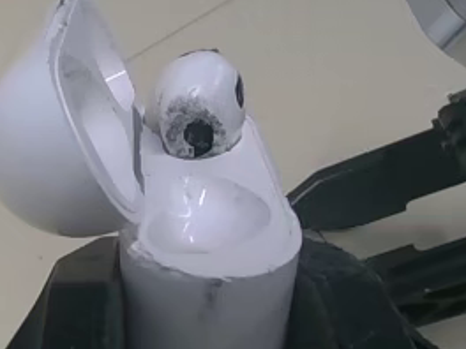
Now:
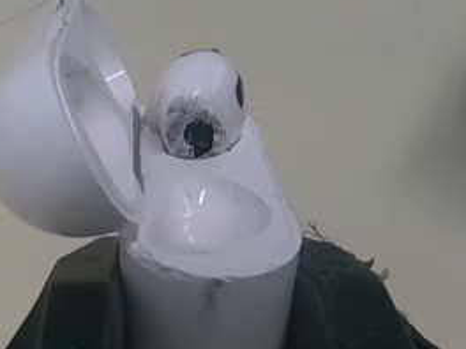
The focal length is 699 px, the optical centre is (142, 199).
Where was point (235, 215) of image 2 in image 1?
moved
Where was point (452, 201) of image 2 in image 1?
out of view
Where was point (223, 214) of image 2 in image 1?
moved
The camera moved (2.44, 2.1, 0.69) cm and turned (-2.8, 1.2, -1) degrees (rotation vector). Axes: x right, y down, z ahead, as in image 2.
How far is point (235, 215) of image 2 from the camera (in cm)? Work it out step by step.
Same point in image 1: it moved, so can't triangulate
Depth by eye ≈ 7.7 cm
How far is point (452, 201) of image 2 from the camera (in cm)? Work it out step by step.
Same point in image 1: out of view, so can't triangulate
Depth by eye ≈ 25.4 cm
